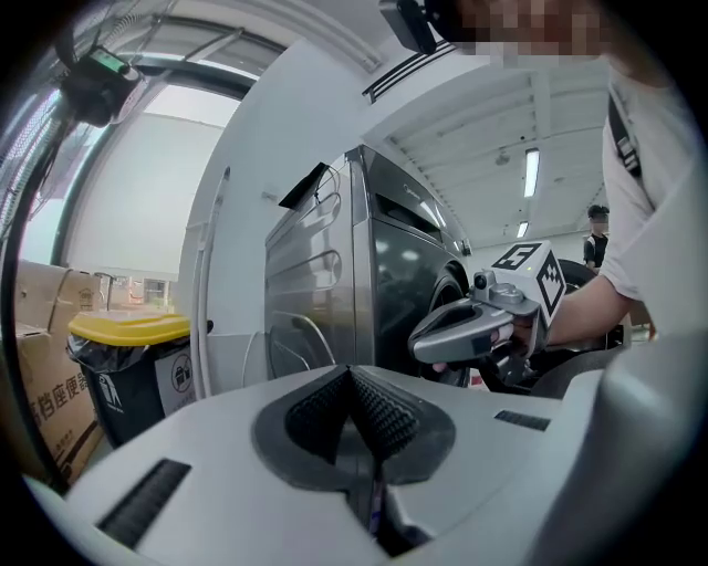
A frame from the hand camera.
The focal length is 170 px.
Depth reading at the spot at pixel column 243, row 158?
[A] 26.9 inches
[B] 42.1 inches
[A]
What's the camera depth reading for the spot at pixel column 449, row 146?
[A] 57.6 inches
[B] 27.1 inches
[A]
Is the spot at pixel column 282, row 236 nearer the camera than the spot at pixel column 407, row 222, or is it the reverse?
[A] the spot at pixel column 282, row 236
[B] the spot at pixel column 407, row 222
[B]
